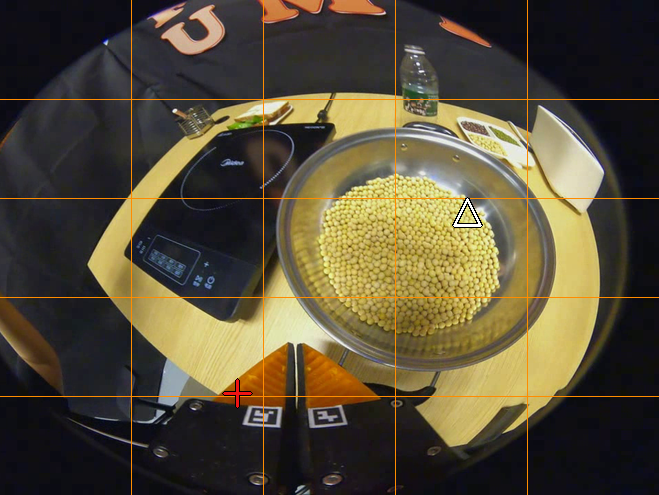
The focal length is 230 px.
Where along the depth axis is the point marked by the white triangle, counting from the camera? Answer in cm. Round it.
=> 22 centimetres.
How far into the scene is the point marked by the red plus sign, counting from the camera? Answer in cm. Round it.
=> That's 7 centimetres.
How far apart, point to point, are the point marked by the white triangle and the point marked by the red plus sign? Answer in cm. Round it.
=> I'd say 27 centimetres.
